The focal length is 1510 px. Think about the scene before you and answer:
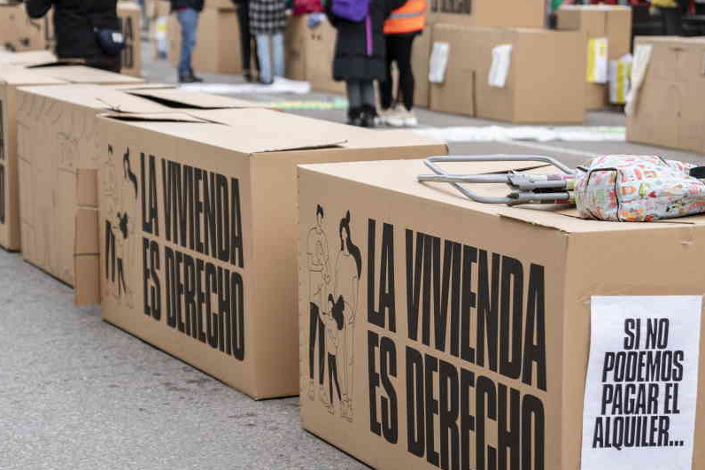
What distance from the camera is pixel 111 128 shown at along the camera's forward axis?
646cm

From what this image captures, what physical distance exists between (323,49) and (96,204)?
12.9 meters

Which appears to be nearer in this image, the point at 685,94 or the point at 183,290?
the point at 183,290

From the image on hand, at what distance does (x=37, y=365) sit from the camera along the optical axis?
606 cm

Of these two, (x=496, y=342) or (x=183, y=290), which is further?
(x=183, y=290)

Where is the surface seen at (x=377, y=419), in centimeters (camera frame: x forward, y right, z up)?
(462, 8, -57)

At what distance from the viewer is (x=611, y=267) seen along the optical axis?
367 cm

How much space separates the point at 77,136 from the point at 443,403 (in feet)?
10.9

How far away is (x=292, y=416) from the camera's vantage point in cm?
529

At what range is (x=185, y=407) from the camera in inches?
213

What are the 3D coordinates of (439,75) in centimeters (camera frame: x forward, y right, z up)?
(1677, 96, 176)

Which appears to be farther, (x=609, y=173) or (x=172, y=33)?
(x=172, y=33)

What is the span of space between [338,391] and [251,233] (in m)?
0.77

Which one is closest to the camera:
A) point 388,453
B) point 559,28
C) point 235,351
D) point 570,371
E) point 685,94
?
point 570,371

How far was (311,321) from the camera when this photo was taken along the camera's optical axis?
4.99m

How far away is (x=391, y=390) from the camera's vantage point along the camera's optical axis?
4506 millimetres

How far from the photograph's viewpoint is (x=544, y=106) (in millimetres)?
15493

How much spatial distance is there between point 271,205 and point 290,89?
1409cm

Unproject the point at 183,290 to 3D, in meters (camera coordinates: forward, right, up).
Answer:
(5.90, -0.66, -0.22)

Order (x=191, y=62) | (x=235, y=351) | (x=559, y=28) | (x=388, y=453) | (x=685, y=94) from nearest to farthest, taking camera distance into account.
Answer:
(x=388, y=453), (x=235, y=351), (x=685, y=94), (x=559, y=28), (x=191, y=62)

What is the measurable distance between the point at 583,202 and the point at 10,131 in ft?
16.2

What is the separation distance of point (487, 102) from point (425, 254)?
11768 millimetres

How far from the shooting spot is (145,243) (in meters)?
6.19
